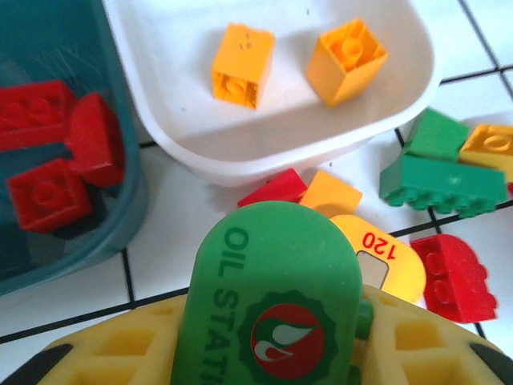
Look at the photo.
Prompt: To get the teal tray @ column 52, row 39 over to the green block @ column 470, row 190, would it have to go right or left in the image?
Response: Right.

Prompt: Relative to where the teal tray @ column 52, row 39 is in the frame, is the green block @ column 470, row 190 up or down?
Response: Down.

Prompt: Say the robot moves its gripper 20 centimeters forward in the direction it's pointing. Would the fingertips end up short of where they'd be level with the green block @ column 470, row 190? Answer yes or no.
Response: No.

